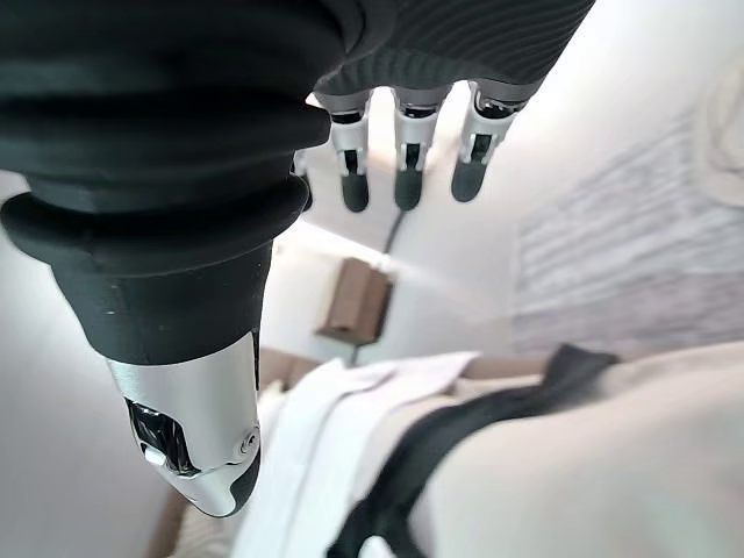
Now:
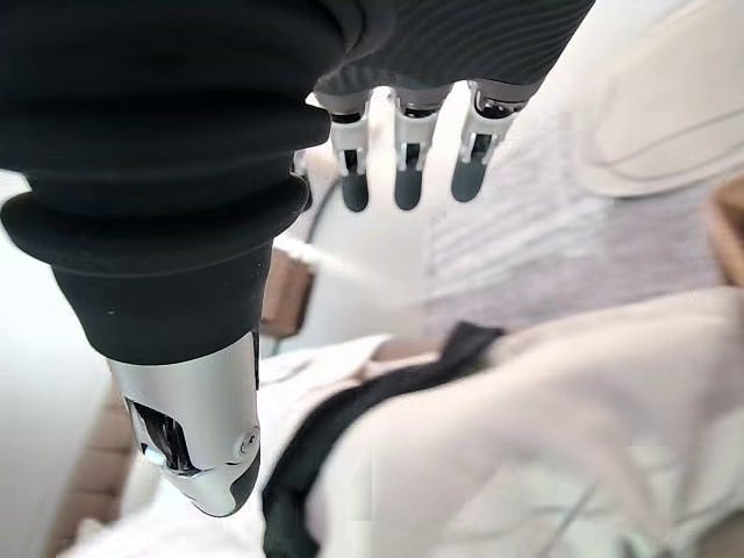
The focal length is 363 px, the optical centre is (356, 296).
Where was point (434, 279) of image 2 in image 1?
[524, 293]
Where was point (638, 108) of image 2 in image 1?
out of view
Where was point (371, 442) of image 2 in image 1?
[477, 465]
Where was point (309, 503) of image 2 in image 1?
[413, 519]
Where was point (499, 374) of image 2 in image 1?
[616, 406]
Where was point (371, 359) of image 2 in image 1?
[461, 376]
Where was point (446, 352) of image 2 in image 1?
[551, 377]
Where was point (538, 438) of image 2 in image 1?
[670, 481]
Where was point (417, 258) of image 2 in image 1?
[506, 270]
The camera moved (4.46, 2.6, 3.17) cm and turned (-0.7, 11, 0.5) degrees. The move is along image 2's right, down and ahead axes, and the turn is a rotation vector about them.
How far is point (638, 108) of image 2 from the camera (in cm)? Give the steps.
In image 1: out of view, so can't triangulate
Estimated depth ≈ 73.2 cm
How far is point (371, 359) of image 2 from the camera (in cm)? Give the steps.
In image 1: (461, 376)
Lens distortion: small
Without the rotation = (461, 376) rotated by (0.7, -11, -0.5) degrees = (389, 368)
Disparity in x = 389 − 371 = 18 px
Pixels from centre = 389 − 356 = 33 px
Depth = (focal length × move right − pixels from centre × move ahead) ÷ disparity = (363 × 4.46 − 33 × 3.17) ÷ 18 = (1618.98 − 104.61) ÷ 18 = 1514.37 ÷ 18 = 84.1 cm
